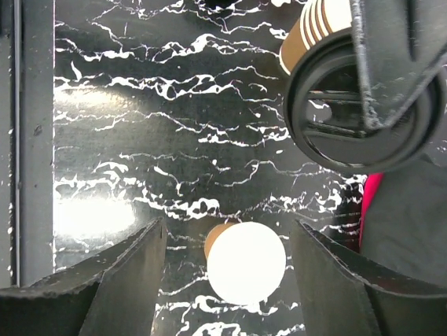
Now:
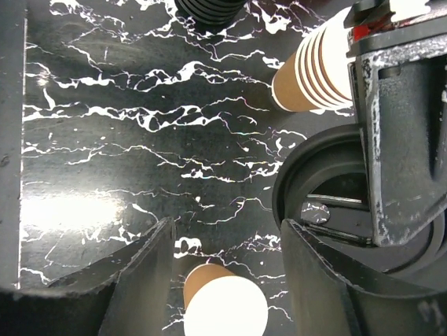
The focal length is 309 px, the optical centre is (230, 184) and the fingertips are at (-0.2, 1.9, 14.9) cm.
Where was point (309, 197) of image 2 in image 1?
[312, 92]
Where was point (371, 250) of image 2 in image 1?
[364, 141]
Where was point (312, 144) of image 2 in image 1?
[312, 50]
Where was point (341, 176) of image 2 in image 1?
[338, 71]
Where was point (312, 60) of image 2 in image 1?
[315, 16]
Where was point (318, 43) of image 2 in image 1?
[320, 0]
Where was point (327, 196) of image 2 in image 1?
[327, 91]
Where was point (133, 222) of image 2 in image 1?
[155, 184]
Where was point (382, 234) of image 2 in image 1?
[371, 116]
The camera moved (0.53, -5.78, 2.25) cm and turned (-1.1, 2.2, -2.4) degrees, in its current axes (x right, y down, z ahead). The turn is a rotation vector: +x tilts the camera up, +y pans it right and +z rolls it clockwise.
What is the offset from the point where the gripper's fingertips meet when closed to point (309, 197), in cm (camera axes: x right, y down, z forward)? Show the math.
In image 1: (312, 92)
Lens distortion: small
Without the rotation = (312, 92) rotated by (1.1, -2.2, 2.4) degrees = (304, 90)
Shift in y = 90 - 197 = -107 px
Pixels from centre = 90 - 184 = -94 px
Depth = (focal length * move down - pixels from centre * move ahead) / shift = (309 * (-5.78) - (-94) * 2.25) / (-107) = (-1786.02 - (-211.5)) / (-107) = -1574.52 / (-107) = 14.7 cm
Right of the camera = (x - centre x) * depth / focal length = (309 - 230) * 14.7 / 309 = 3.8 cm
Down from the camera = (y - centre y) * depth / focal length = (197 - 184) * 14.7 / 309 = 0.6 cm
From the fingertips = (right, down, depth) - fingertips = (3.8, 0.6, 14.7) - (-0.2, 1.9, 14.9) = (4.0, -1.3, -0.2) cm
Would closing now pinch that exact spot? maybe
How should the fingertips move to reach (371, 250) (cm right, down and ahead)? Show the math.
In image 1: (364, 141)
Lens distortion: small
Without the rotation = (364, 141) rotated by (1.1, -2.2, 2.4) degrees = (352, 141)
Shift in y = 141 - 250 = -109 px
Pixels from centre = 141 - 184 = -43 px
Depth = (focal length * move down - pixels from centre * move ahead) / shift = (309 * (-5.78) - (-43) * 2.25) / (-109) = (-1786.02 - (-96.75)) / (-109) = -1689.27 / (-109) = 15.5 cm
Right of the camera = (x - centre x) * depth / focal length = (371 - 230) * 15.5 / 309 = 7.1 cm
Down from the camera = (y - centre y) * depth / focal length = (250 - 184) * 15.5 / 309 = 3.3 cm
From the fingertips = (right, down, depth) - fingertips = (7.1, 3.3, 15.5) - (-0.2, 1.9, 14.9) = (7.3, 1.4, 0.6) cm
Would closing now pinch that exact spot? no
